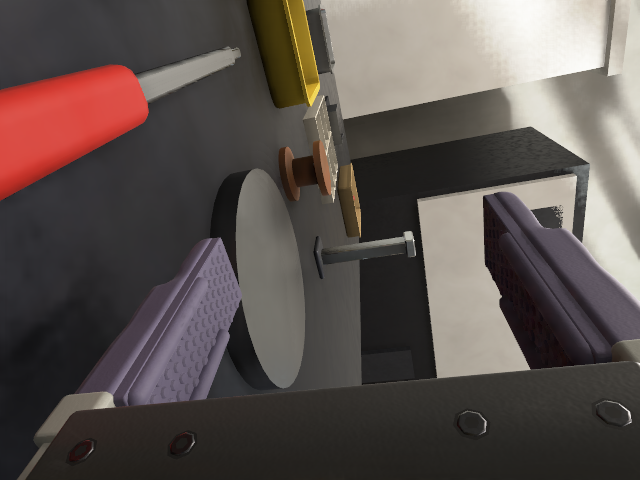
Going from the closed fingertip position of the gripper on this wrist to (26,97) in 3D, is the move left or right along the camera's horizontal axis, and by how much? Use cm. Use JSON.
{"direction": "left", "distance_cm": 9.6}

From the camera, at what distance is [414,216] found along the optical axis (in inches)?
118.51

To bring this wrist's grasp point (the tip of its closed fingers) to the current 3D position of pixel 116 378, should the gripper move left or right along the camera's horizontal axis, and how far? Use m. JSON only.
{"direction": "left", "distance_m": 0.059}

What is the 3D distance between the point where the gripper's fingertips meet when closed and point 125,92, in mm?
109

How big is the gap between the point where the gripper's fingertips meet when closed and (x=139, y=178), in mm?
114

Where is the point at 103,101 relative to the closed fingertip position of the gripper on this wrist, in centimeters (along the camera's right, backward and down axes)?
(-9.0, 0.5, -5.4)

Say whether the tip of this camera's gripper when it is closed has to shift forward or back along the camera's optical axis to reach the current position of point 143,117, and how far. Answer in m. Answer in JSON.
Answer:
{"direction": "forward", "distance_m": 0.022}

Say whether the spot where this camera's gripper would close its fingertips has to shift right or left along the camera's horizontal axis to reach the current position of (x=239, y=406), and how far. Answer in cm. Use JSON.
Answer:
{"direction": "left", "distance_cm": 2.5}

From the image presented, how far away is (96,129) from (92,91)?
1.4 centimetres

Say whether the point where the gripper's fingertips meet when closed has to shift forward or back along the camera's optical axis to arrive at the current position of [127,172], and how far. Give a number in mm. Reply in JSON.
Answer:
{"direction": "forward", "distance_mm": 36}

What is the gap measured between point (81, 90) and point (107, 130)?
0.051 feet

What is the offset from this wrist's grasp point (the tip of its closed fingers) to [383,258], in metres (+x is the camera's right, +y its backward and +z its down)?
(0.488, -3.051, 0.142)

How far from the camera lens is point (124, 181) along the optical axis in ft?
0.609

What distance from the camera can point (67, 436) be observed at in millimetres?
69

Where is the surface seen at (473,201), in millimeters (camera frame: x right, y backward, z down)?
(1081, -2866, -271)

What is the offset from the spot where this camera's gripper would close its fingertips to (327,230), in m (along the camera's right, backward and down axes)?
(0.003, -0.631, -0.022)

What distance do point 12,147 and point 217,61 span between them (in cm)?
20.7

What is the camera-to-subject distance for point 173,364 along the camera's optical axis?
11.0 cm

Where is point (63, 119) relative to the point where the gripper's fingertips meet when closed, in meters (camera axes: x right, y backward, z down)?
(-0.092, 0.026, -0.041)

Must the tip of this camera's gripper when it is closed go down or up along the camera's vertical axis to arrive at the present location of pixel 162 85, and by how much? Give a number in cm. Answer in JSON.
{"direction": "up", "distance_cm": 8.1}
